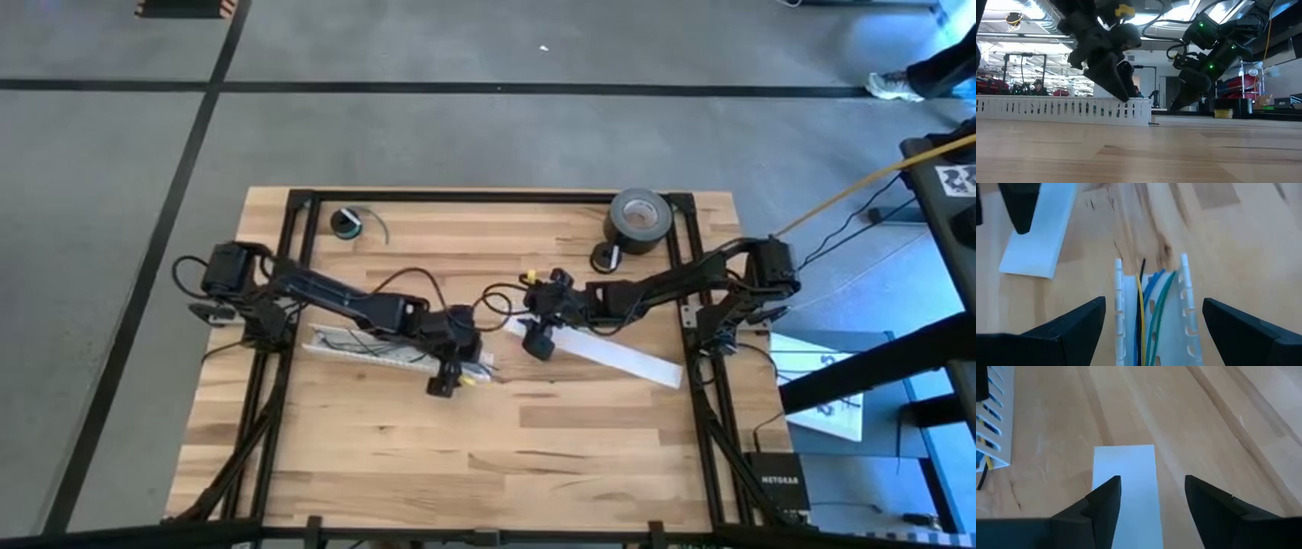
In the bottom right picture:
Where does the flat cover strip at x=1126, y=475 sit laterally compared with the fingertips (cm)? Best guess: 2.0 centimetres left.
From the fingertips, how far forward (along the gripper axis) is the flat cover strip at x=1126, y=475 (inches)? About 1.0 inches, forward only.
